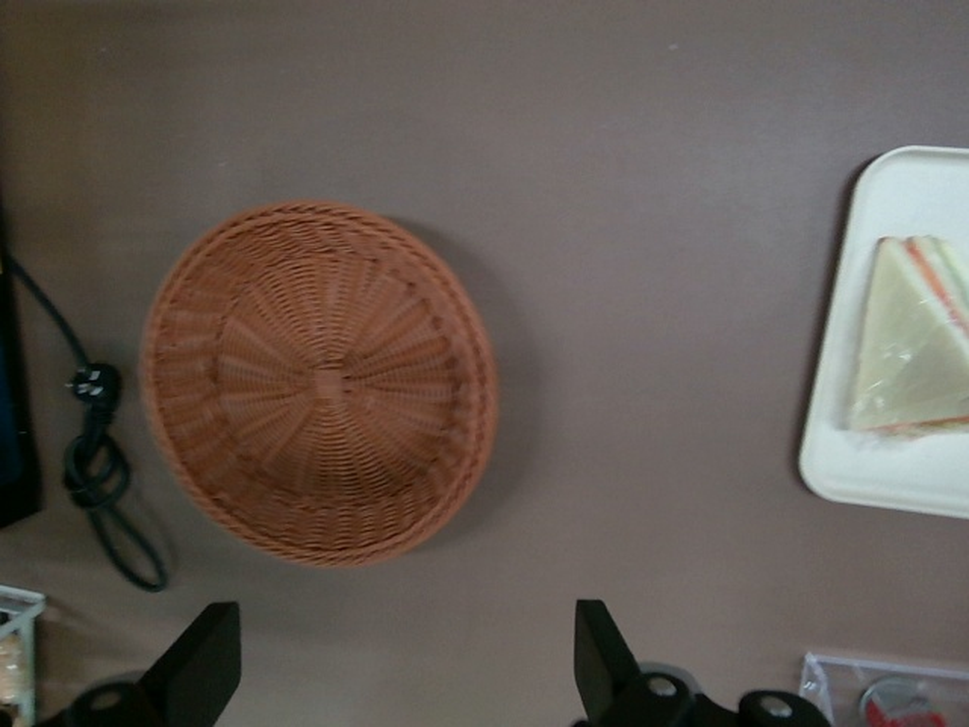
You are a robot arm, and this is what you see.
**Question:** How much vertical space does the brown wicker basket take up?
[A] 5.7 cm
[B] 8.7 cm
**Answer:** [A] 5.7 cm

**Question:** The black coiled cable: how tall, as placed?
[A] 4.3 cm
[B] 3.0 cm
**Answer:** [B] 3.0 cm

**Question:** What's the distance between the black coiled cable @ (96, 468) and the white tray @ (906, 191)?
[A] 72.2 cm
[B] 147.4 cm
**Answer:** [A] 72.2 cm

